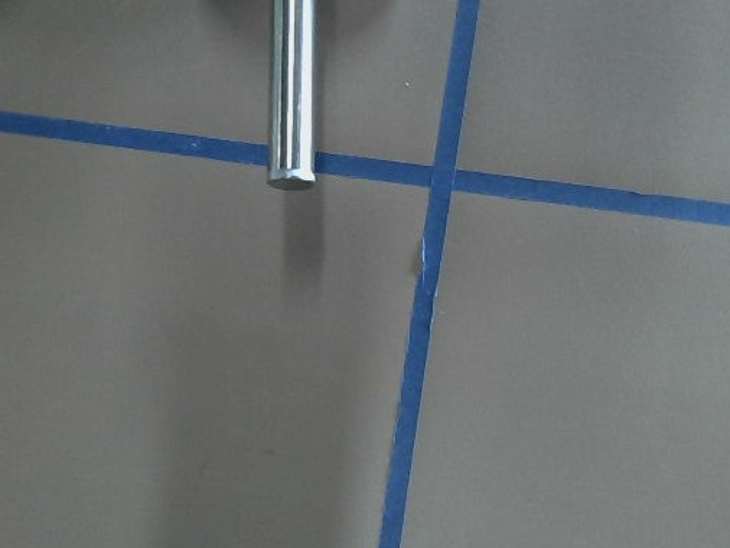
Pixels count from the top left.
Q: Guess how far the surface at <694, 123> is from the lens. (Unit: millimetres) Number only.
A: 301
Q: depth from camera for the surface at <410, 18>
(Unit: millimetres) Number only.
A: 313
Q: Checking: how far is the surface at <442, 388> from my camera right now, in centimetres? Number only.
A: 31.0
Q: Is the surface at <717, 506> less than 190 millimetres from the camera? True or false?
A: false
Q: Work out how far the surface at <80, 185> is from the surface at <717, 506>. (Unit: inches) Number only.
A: 13.2
